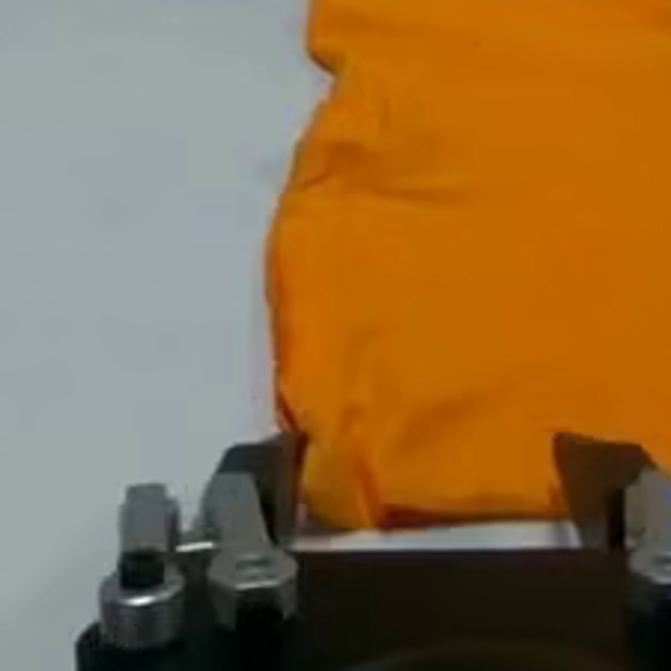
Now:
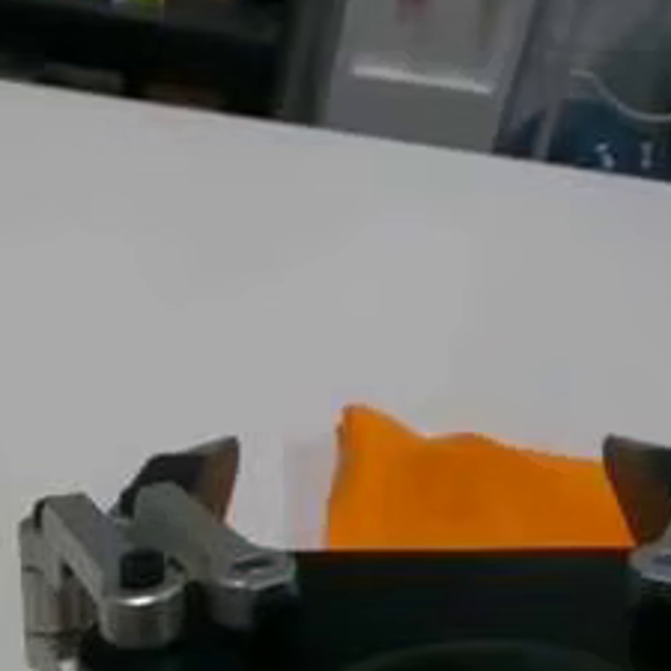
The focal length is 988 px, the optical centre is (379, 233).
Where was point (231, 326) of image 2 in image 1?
out of view
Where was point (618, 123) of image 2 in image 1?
hidden
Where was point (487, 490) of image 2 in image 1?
[433, 61]
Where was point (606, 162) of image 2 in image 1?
hidden
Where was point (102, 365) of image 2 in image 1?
out of view
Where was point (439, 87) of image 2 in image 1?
out of view
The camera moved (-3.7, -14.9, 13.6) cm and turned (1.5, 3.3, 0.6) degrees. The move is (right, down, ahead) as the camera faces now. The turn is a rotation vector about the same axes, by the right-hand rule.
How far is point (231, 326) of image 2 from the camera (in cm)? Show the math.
In image 1: out of view, so can't triangulate
Depth ≈ 36.9 cm
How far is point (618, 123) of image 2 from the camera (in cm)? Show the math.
In image 1: hidden, so can't triangulate
Depth ≈ 179.7 cm
